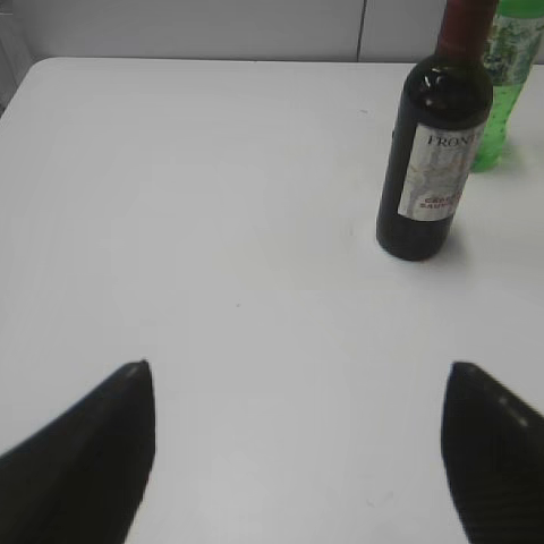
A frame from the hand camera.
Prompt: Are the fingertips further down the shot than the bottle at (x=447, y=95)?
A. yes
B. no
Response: A.

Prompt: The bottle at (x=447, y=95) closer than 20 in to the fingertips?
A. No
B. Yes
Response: B.

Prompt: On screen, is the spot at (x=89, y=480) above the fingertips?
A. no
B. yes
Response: A.

